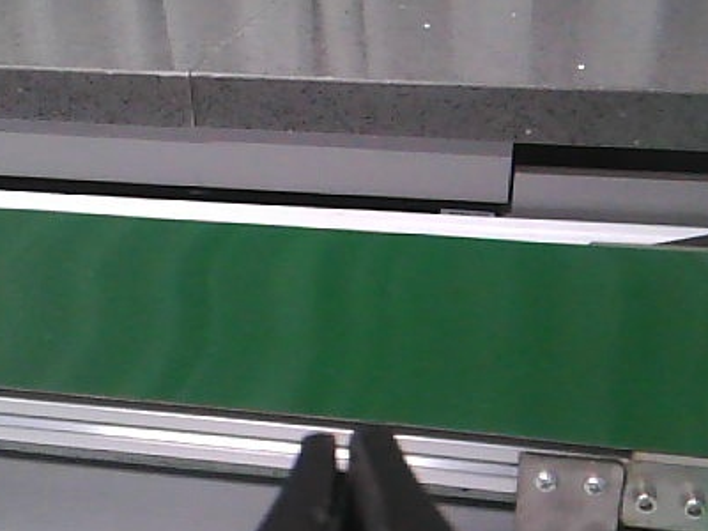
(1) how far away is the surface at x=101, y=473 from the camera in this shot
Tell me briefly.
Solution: From where the picture was taken, the surface at x=101, y=473 is about 38.2 centimetres away.
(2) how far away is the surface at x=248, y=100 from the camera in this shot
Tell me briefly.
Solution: From where the picture was taken, the surface at x=248, y=100 is about 59.1 centimetres away.
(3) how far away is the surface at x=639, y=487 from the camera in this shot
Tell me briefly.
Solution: From where the picture was taken, the surface at x=639, y=487 is about 28.7 centimetres away.
